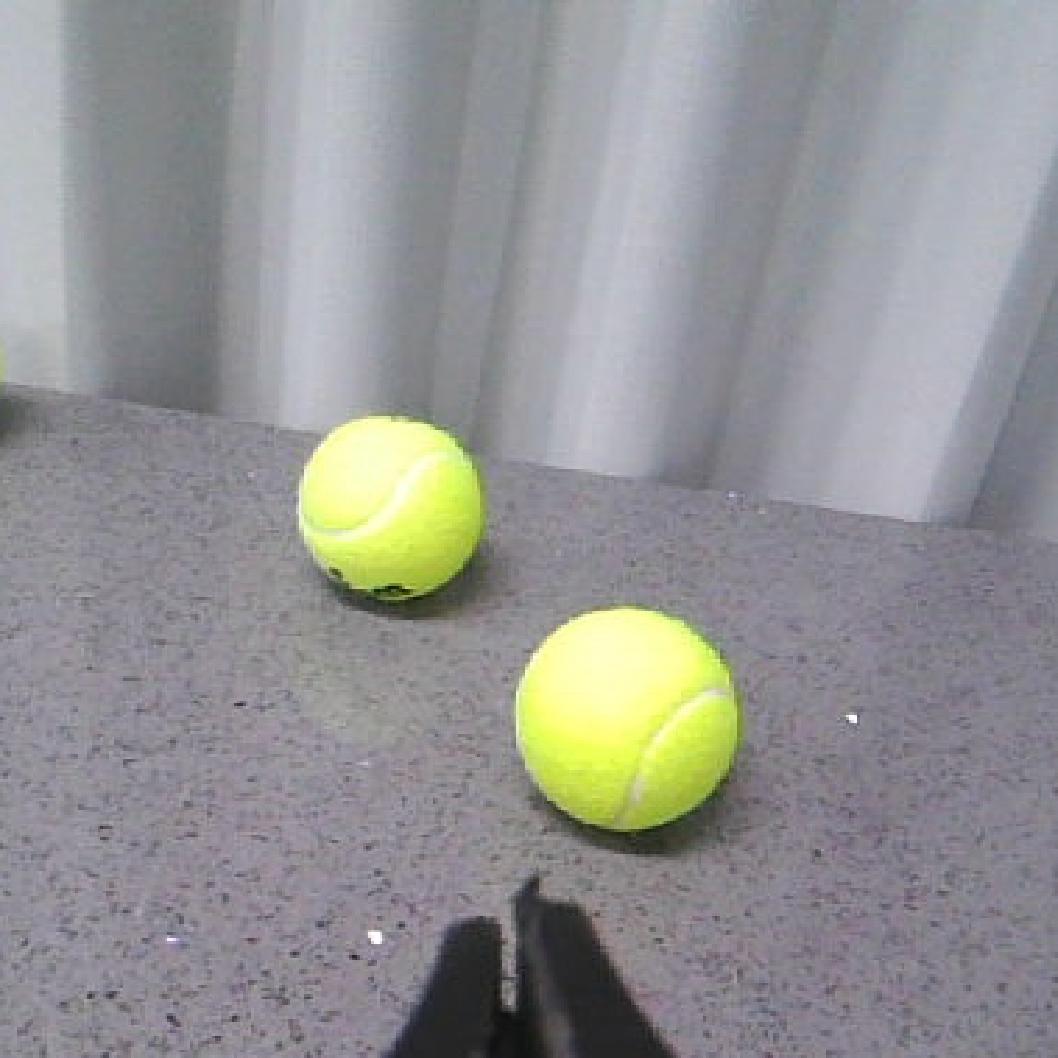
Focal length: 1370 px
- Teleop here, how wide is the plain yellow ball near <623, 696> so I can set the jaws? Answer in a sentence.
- The plain yellow ball near <623, 696> is roughly 0.065 m across.
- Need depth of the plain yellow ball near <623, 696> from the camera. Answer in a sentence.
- The depth of the plain yellow ball near <623, 696> is 0.389 m.
